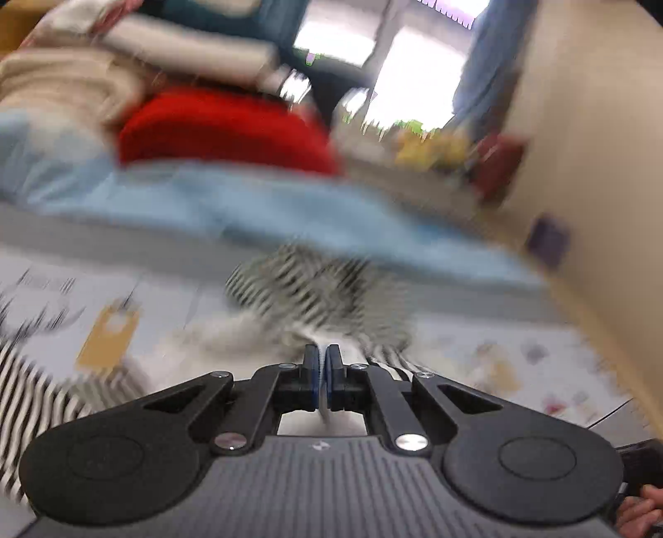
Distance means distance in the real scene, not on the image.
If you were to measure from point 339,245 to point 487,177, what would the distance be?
41.99 inches

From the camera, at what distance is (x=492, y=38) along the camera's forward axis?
129.0cm

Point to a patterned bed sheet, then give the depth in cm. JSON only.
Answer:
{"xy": [174, 298], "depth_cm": 40.3}

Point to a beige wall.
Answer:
(589,166)

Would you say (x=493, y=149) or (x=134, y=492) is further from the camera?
(x=493, y=149)

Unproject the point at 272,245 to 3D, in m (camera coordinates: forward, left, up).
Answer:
(0.604, 0.103, 0.064)

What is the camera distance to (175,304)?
1.295ft

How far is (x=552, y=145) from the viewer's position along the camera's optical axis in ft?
3.569

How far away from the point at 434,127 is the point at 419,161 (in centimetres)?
26.9

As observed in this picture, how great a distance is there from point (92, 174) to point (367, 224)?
63.6 cm

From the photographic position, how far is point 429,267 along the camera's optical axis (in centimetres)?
68.2

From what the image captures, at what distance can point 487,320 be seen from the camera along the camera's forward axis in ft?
1.908

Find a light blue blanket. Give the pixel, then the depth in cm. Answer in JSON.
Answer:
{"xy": [249, 207], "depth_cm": 59.5}

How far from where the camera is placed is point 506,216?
52.13 inches

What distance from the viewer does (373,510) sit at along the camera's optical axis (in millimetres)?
41

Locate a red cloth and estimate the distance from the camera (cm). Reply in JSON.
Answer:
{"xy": [224, 128], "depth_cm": 56.7}

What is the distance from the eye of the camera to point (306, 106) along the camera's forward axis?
771 mm

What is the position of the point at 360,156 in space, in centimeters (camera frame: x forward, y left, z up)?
(113.9, -14.2, 47.7)

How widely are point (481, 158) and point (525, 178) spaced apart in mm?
248

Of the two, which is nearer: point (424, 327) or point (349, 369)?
point (349, 369)

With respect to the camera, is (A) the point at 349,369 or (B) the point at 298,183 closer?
(A) the point at 349,369
